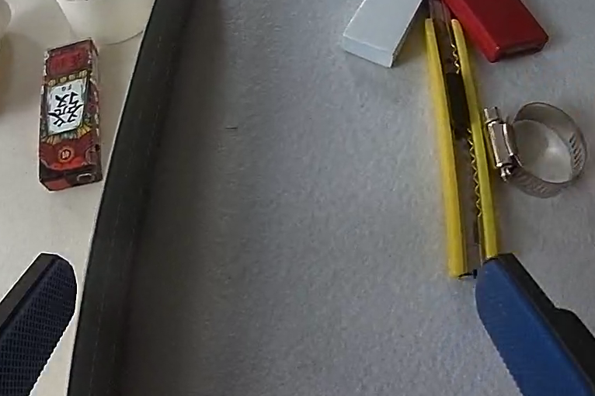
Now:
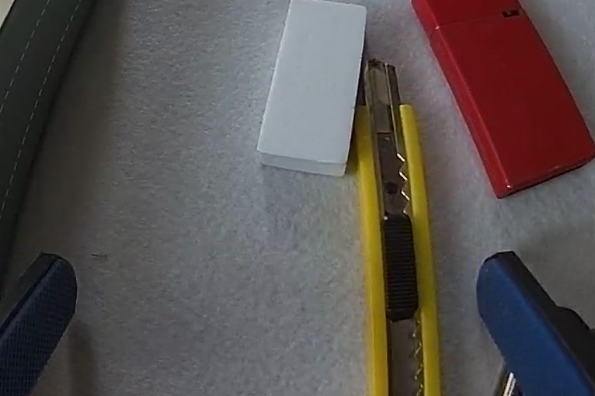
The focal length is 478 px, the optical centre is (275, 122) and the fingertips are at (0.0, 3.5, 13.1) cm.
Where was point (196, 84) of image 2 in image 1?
[281, 23]
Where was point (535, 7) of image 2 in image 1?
out of view
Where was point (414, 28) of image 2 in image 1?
out of view
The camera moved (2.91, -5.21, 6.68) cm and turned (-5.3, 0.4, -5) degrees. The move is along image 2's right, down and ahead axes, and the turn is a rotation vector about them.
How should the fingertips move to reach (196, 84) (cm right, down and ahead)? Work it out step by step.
Same point in image 1: (281, 23)
Lens distortion: small
Corrected for the turn = (281, 23) rotated by (5.3, -0.4, 5) degrees = (289, -23)
Disparity in y = -23 − 84 = -107 px
Pixels from centre = -23 − 122 = -145 px
Depth = (focal length × move down − pixels from centre × move ahead) ÷ disparity = (478 × (-5.21) − (-145) × 6.68) ÷ (-107) = (-2490.38 − (-968.6)) ÷ (-107) = -1521.78 ÷ (-107) = 14.2 cm
Right of the camera = (x − centre x) × depth ÷ focal length = (196 − 275) × 14.2 ÷ 478 = -2.3 cm
Down from the camera = (y − centre y) × depth ÷ focal length = (84 − 122) × 14.2 ÷ 478 = -1.1 cm
Offset = (right, down, depth) − fingertips = (-2.3, -1.1, 14.2) − (0.0, 3.5, 13.1) = (-2.3, -4.6, 1.1) cm
Between the fingers? no
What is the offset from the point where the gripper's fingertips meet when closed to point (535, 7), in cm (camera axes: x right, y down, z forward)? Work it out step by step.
Same point in image 1: out of view, so can't triangulate
Depth by eye ≈ 14.5 cm
Right of the camera ≈ 9.0 cm
Down from the camera ≈ -4.0 cm
Offset = (right, down, depth) − fingertips = (9.0, -4.0, 14.5) − (0.0, 3.5, 13.1) = (9.0, -7.5, 1.4) cm
Between the fingers? no
